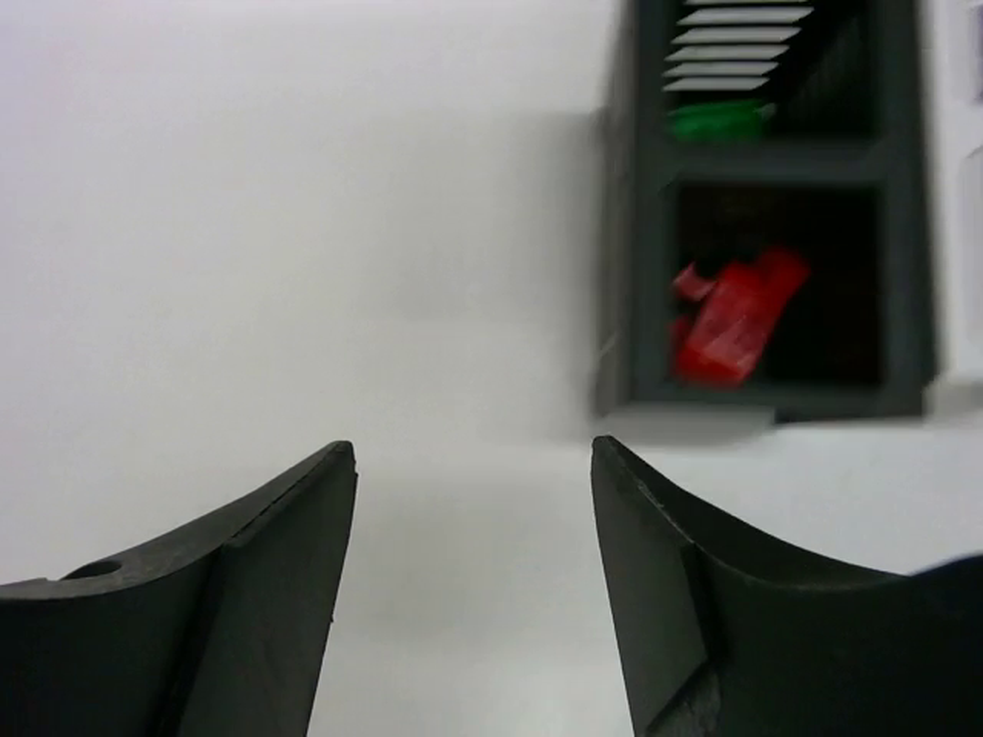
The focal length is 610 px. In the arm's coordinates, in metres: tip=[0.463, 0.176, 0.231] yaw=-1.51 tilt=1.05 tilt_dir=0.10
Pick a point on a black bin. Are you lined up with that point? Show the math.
Black bin: at (625, 306)
Where the gripper would land if lowered straight down: (512, 466)
Error right in the image ≈ 0.048 m
Error up in the image ≈ 0.054 m
Image right, in the arm's axes = (cos(yaw), sin(yaw)) = (cos(-1.51), sin(-1.51)) = (0.061, -0.998)
Image up, in the arm's axes = (-sin(yaw), cos(yaw)) = (0.998, 0.061)
Move = error right * image right + error up * image up = 0.048 * (0.061, -0.998) + 0.054 * (0.998, 0.061) = (0.057, -0.045) m
Goal = tip + move = (0.463, 0.176) + (0.057, -0.045) = (0.520, 0.131) m
Length of the move = sqrt(0.057^2 + (-0.045)^2) = 0.073 m
Lined up (within 0.02 m)? 0.073 >= 0.02, so no
